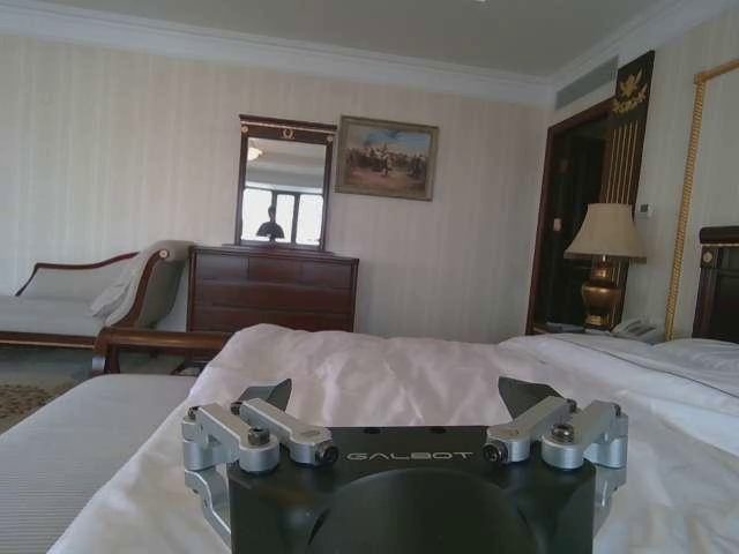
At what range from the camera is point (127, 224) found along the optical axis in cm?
345.0

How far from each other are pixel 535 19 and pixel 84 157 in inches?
130.06

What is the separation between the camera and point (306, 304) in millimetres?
3208

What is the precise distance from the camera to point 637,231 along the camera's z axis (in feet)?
8.865

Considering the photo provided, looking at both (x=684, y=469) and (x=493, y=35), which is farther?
(x=493, y=35)

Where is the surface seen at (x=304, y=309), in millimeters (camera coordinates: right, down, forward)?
(-473, 187, 3208)

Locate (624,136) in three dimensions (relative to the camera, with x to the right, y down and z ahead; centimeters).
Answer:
(159.7, -92.9, 286.4)

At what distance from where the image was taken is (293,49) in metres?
3.501

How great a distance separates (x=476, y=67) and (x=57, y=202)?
11.179ft

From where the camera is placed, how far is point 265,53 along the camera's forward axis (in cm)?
348.3

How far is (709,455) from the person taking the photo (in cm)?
86.9

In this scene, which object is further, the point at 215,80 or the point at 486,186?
the point at 486,186

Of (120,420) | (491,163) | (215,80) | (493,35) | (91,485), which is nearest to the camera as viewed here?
(91,485)

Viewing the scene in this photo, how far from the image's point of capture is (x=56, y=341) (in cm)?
275.5

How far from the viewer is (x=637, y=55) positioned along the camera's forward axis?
2811 millimetres

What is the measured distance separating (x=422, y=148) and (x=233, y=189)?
1542 mm

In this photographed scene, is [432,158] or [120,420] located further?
[432,158]

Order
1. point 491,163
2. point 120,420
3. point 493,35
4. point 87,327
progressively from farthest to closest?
point 491,163 > point 493,35 > point 87,327 > point 120,420

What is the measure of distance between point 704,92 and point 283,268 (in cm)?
261.8

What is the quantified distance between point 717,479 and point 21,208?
4175 mm

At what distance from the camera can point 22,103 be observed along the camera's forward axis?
3275mm

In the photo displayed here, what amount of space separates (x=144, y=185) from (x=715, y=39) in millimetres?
3674

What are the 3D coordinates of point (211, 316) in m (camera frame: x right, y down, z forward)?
(-1.094, 0.229, 3.117)
